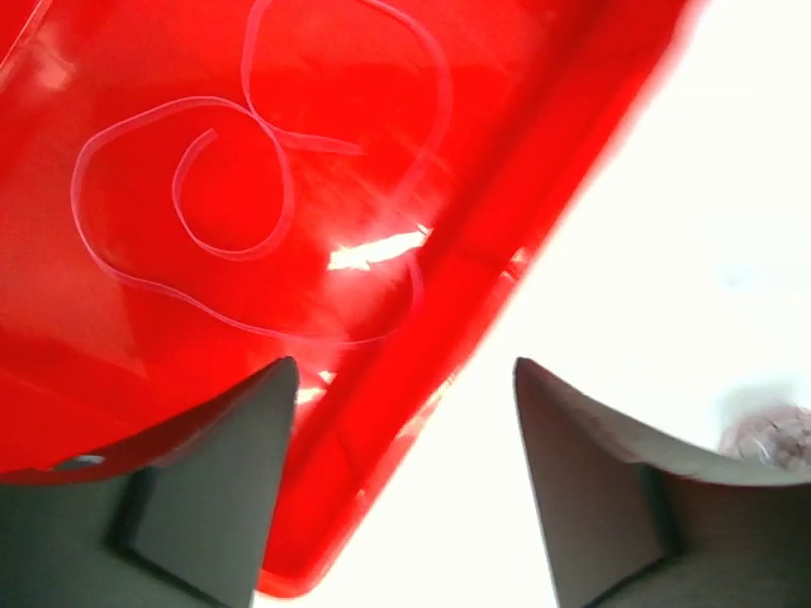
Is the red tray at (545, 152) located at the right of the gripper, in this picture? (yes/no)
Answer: yes
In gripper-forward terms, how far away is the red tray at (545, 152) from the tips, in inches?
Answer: Counting only the direction the gripper points, the red tray at (545, 152) is ahead of the jaw tips by 6.9 inches.
